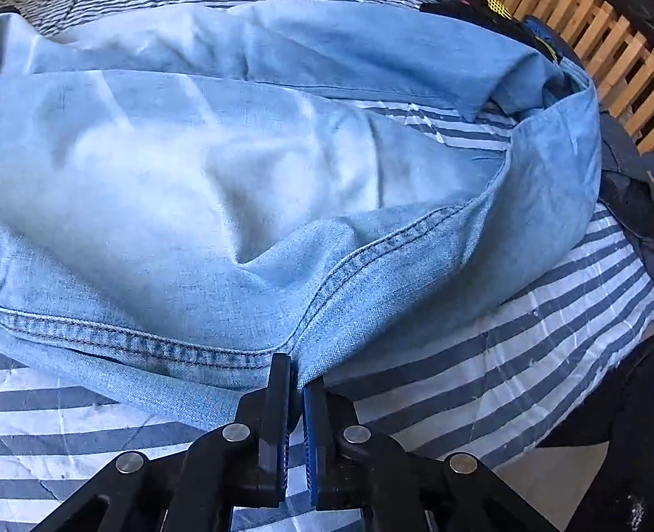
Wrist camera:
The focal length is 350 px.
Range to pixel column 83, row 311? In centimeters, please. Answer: About 11.7 centimeters.
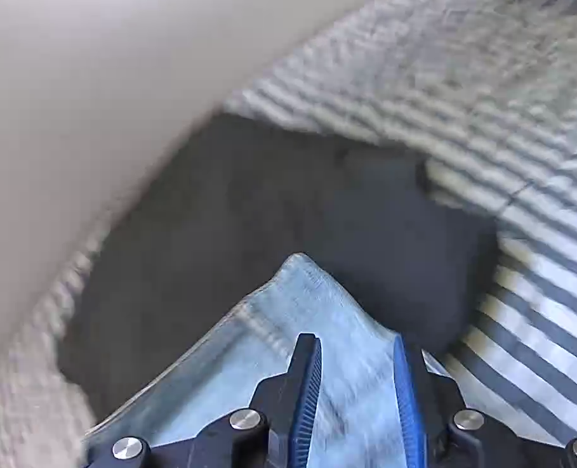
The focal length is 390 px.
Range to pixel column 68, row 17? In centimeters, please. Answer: About 29.2 centimeters.
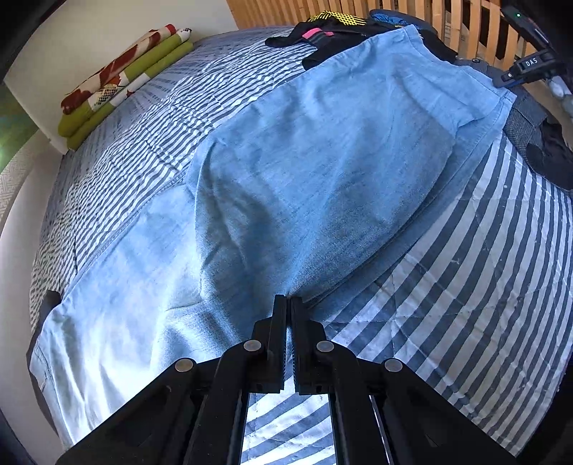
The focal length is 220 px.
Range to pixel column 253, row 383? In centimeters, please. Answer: About 6.8 centimeters.
